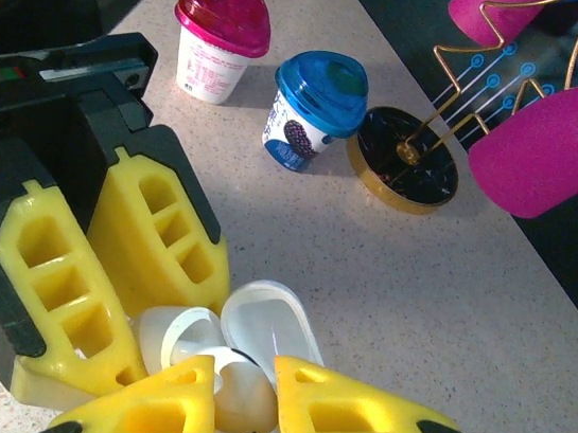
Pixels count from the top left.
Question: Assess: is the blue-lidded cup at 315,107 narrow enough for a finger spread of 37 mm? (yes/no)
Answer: No

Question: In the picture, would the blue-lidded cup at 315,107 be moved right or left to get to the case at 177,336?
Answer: Left

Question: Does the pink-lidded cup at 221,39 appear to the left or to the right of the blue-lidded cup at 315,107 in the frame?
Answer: Left

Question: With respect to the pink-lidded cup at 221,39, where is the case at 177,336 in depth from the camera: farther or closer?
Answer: Closer

